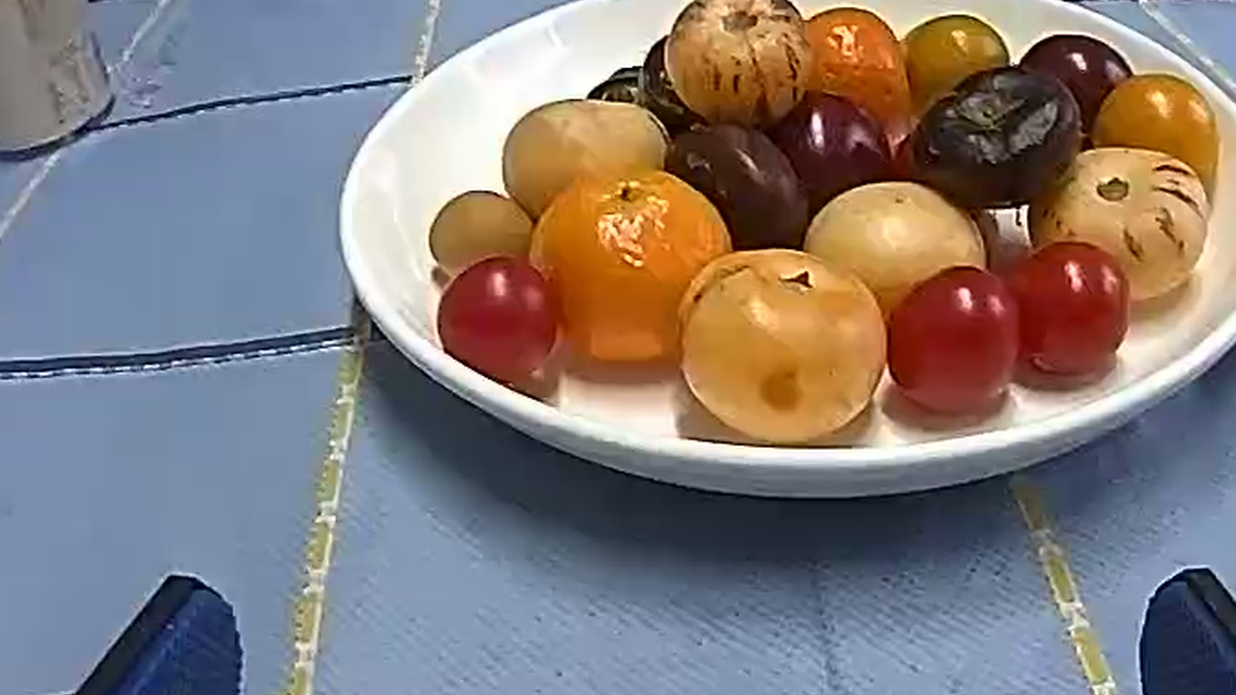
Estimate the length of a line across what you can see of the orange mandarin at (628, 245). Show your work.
True span ~ 4.9 cm
Edge pixels: (572, 365), (664, 171)
Apparent span = sqrt((664 - 572)**2 + (365 - 171)**2) = 215 px
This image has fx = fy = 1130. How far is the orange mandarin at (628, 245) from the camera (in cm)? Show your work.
Depth = focal length * true span / apparent span = 1130 * 4.9 / 215 = 25.8 cm
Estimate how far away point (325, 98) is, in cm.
42.7
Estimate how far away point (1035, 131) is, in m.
0.266
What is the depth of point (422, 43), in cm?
46.1
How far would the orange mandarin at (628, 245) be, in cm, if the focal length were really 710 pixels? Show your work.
Depth = focal length * true span / apparent span = 710 * 4.9 / 215 = 16.2 cm
